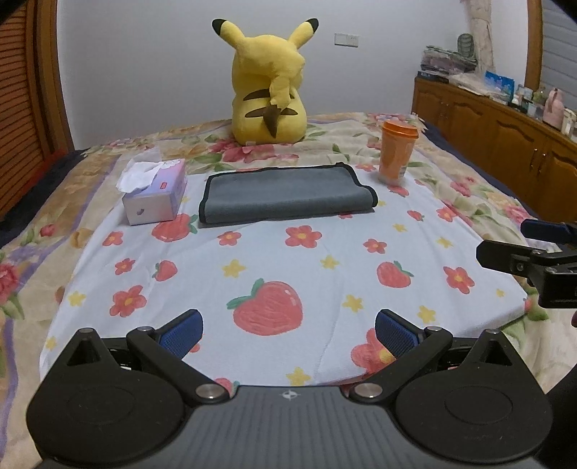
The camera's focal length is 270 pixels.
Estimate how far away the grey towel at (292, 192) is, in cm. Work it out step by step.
Real size ≈ 30.6 cm
Edges: (200, 201), (368, 185)
Apparent size = √((368 − 200)² + (201 − 185)²) = 169 px
Depth = focal length × real size / apparent size = 270 × 30.6 / 169 = 48.9 cm
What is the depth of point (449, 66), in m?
1.278
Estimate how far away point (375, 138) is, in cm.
86.5
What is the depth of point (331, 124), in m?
0.945
